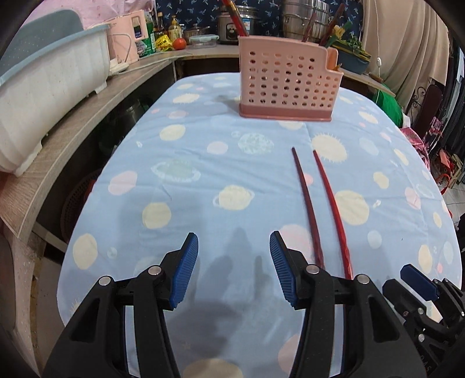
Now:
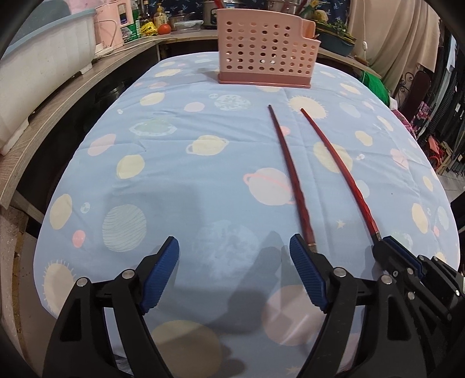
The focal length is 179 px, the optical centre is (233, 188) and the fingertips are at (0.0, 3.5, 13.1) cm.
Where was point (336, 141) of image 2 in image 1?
[355, 187]
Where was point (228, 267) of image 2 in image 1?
[253, 320]
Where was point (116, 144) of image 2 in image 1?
[139, 186]
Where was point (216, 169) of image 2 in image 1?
[243, 225]
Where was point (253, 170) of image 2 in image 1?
[278, 227]
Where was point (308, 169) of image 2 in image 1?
[328, 224]
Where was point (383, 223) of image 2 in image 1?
[392, 270]
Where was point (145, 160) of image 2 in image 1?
[171, 210]
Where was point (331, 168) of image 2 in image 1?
[349, 220]
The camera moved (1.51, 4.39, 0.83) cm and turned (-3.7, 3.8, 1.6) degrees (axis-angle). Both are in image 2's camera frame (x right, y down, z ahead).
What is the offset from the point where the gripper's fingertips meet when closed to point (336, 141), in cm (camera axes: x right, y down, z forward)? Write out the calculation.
Match in image 1: (355, 187)
Lens distortion: too large to triangulate
Estimated depth ≈ 20.1 cm
Right of the camera ≈ 13.5 cm
Down from the camera ≈ -6.2 cm
Offset = (right, down, depth) - fingertips = (13.5, -6.2, 20.1) - (0.0, 3.5, 13.1) = (13.5, -9.7, 7.0) cm
Between the fingers? no
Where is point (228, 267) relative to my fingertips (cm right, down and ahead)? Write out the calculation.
Match in image 1: (253, 320)
Lens distortion: too large to triangulate
Estimated depth ≈ 11.9 cm
Right of the camera ≈ -0.3 cm
Down from the camera ≈ 5.6 cm
Offset = (right, down, depth) - fingertips = (-0.3, 5.6, 11.9) - (0.0, 3.5, 13.1) = (-0.3, 2.1, -1.2) cm
Between the fingers? maybe
